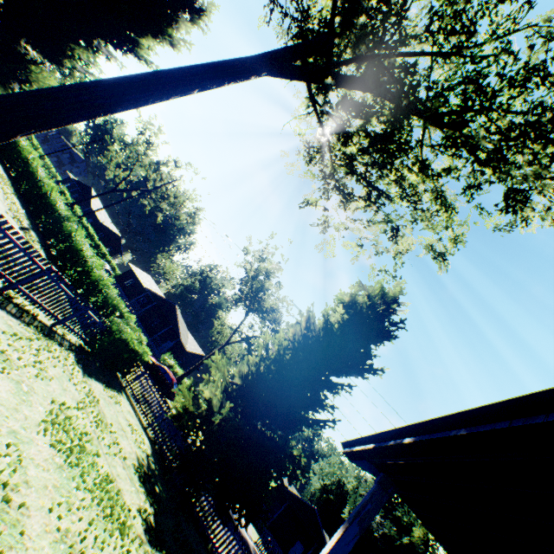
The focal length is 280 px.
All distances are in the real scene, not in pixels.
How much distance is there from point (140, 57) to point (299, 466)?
3225 cm

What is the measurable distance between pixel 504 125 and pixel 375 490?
12096 mm

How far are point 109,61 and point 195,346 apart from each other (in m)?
39.6

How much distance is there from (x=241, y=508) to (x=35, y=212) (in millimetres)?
22087

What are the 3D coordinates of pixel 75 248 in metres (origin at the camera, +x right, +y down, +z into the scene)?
(-13.02, -1.88, 17.92)

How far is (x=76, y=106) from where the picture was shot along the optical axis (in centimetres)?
486

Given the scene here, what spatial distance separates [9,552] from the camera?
3.68 m

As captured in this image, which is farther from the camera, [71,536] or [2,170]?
[2,170]

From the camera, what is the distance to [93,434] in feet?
26.2

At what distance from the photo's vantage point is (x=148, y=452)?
11812 mm

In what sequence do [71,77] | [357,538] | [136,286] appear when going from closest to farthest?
[357,538] < [136,286] < [71,77]

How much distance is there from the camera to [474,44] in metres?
6.29

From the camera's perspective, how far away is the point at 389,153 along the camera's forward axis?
699 centimetres

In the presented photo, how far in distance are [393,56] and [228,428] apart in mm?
12866

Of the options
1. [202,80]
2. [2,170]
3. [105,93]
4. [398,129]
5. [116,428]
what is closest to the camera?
[105,93]

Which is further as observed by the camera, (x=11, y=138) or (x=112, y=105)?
(x=112, y=105)

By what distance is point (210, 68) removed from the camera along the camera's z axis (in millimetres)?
6148

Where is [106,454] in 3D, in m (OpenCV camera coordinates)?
(-4.94, 5.16, 8.04)

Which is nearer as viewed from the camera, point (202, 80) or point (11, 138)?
point (11, 138)

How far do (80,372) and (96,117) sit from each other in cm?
880

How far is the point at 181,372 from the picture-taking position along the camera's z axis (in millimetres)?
35188

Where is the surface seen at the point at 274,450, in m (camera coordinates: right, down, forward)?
(-0.09, 7.06, 11.27)

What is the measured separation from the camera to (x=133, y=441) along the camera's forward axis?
1086 cm
